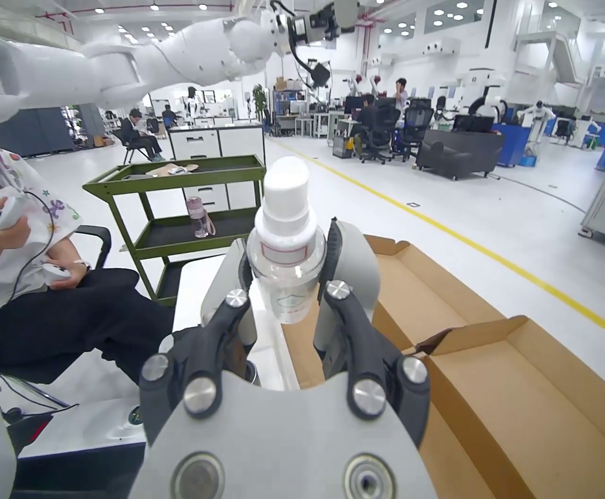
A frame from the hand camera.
Find the distance between the bottle @ (284, 236) and the camera. Roughly 3.6 in.
Find the distance between the spot at pixel (110, 58) and the camera. Roughly 16.1 in.
Find the distance between the spot at pixel (421, 306) and the camera. Roughly 18.5 in.
Find the distance between the spot at pixel (353, 138) and the camera. Roughly 171.6 in.
Find the distance between the spot at pixel (490, 63) and the camera. Roughly 167.3 in.
Find the distance between the spot at pixel (275, 241) and the camera. Roughly 3.6 in.
How far away does the spot at pixel (404, 64) sit from the point where this was shot? Roughly 228.1 in.
